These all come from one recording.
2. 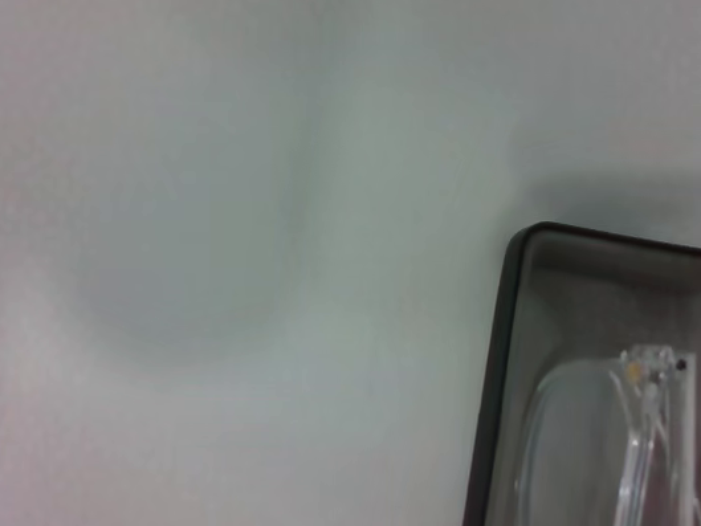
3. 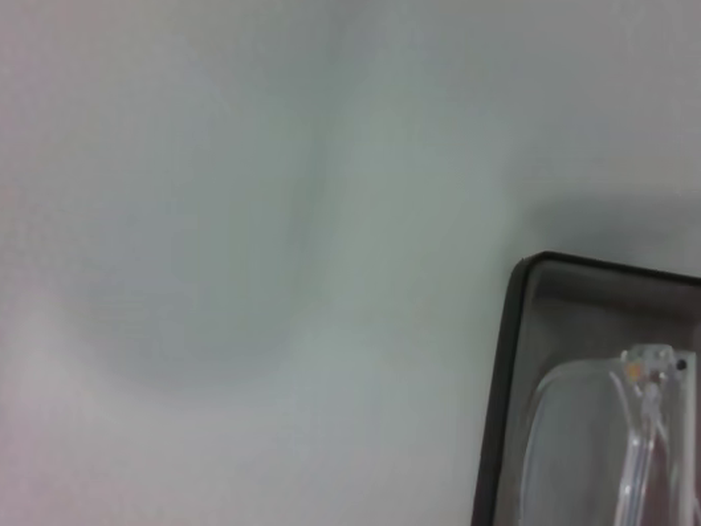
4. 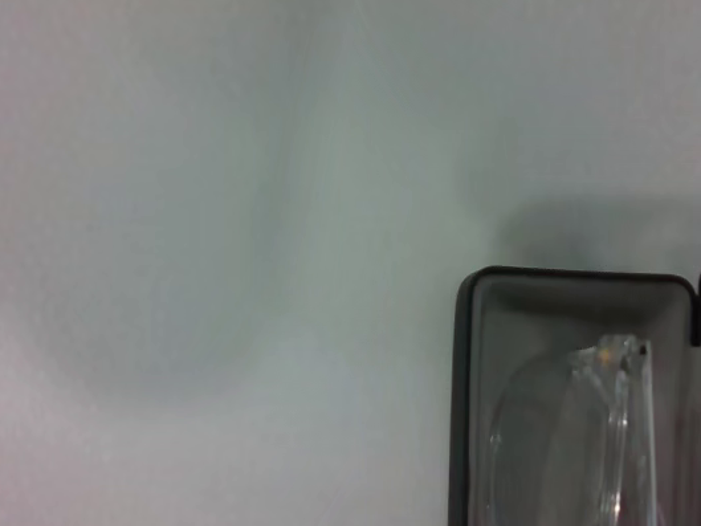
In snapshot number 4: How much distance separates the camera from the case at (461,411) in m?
0.240 m

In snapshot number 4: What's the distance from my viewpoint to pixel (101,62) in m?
0.241 m

